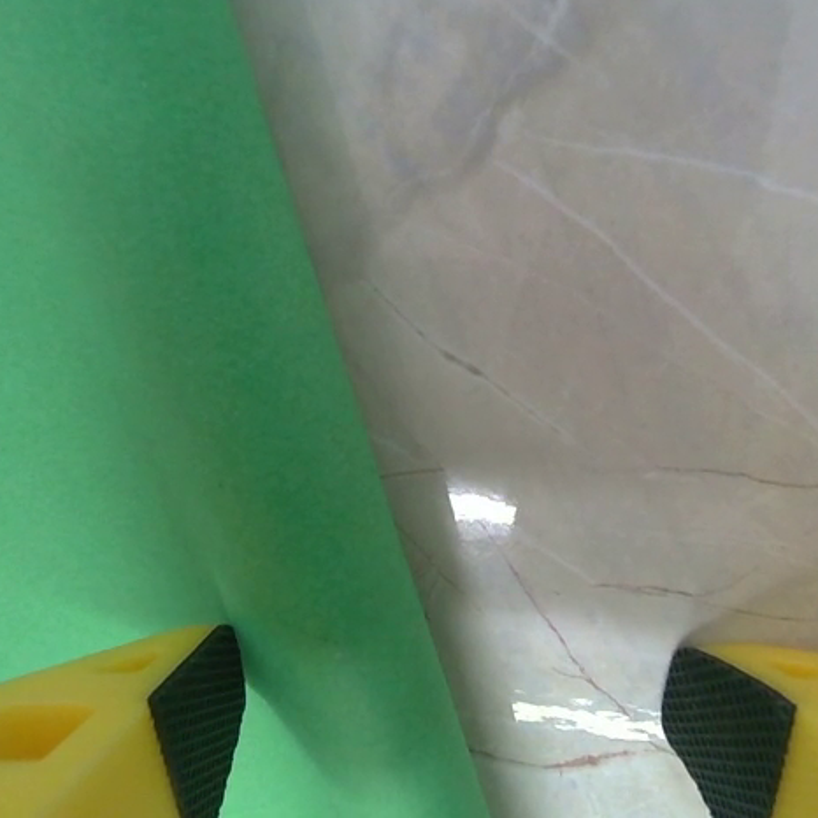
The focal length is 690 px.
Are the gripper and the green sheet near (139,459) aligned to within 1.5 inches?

No.

